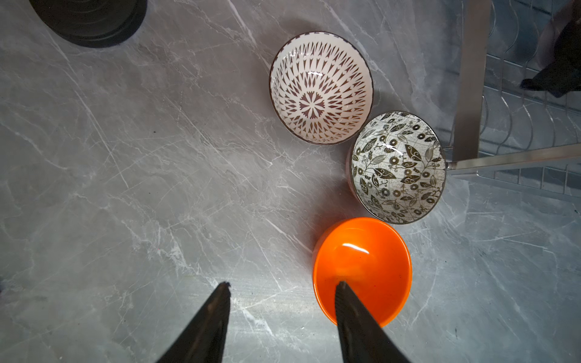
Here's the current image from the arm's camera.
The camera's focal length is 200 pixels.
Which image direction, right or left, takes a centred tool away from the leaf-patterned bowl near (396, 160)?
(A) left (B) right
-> A
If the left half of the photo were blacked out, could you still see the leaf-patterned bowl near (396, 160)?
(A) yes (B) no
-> A
